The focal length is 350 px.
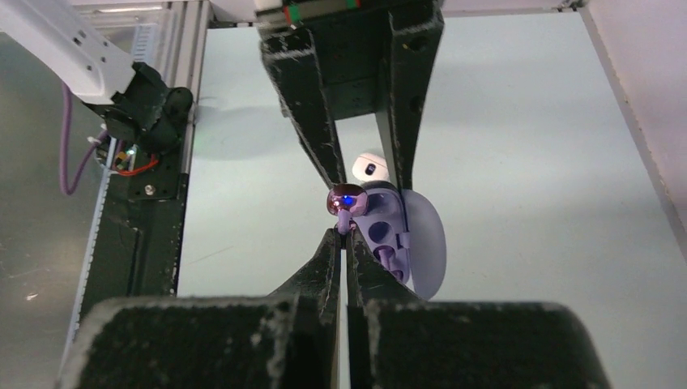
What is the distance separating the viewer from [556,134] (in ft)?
1.826

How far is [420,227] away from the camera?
0.600 feet

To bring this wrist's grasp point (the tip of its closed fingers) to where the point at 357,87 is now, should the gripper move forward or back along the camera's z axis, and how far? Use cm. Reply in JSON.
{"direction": "forward", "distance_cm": 4.4}

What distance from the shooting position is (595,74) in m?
0.602

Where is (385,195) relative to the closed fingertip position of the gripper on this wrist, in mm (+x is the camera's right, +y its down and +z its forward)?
(21, -17, 33)

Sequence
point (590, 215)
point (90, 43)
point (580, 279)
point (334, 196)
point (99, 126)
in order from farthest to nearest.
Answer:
point (99, 126) > point (590, 215) > point (580, 279) > point (90, 43) > point (334, 196)

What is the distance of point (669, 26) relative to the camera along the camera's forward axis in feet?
1.694

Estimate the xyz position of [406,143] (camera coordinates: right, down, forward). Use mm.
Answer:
(31, -27, 178)

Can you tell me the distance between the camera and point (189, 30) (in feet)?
2.095

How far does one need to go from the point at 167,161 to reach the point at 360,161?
0.294 m

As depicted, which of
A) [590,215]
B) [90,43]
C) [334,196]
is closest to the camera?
[334,196]

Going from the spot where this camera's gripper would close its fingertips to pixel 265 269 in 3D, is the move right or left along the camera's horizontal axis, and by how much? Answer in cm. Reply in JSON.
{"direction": "left", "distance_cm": 11.1}

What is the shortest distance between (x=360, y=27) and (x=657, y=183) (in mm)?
609

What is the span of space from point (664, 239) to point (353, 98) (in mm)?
549

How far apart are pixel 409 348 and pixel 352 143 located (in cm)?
52.7

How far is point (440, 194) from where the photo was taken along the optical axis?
0.518 m

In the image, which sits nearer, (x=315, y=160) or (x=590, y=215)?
(x=315, y=160)

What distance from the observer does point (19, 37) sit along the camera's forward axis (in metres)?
0.332

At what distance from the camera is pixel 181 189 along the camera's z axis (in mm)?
519

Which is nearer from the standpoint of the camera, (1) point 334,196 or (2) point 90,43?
(1) point 334,196

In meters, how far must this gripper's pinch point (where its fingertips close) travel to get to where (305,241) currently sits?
0.350

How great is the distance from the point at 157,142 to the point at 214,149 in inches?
3.14

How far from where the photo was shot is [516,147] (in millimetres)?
547

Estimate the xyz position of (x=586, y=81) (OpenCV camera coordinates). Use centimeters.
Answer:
(41.4, -19.8, 59.6)

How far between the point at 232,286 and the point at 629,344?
0.522 meters

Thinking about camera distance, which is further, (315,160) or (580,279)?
(580,279)

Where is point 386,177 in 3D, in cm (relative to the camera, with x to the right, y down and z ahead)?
(5.8, -2.7, 50.4)
